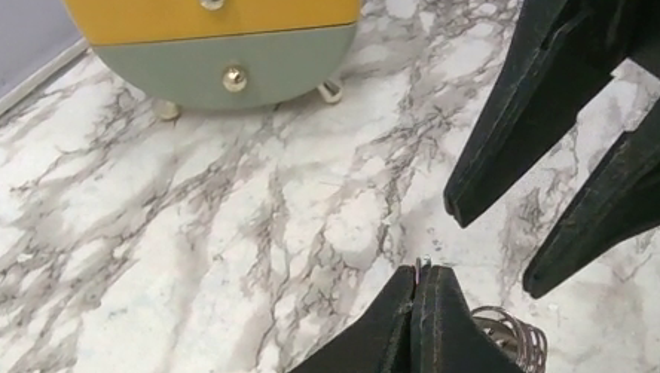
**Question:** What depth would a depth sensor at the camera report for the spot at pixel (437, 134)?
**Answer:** 58.5 centimetres from the camera.

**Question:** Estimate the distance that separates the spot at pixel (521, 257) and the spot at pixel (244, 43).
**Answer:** Somewhere around 28.9 centimetres.

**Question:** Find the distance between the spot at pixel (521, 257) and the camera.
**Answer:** It's 47.6 centimetres away.

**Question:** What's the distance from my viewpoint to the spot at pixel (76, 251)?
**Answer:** 54.5 centimetres from the camera.

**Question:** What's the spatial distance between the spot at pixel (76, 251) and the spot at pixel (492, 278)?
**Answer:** It comes to 32.5 centimetres.

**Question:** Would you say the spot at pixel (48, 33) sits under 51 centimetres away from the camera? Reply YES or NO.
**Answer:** NO

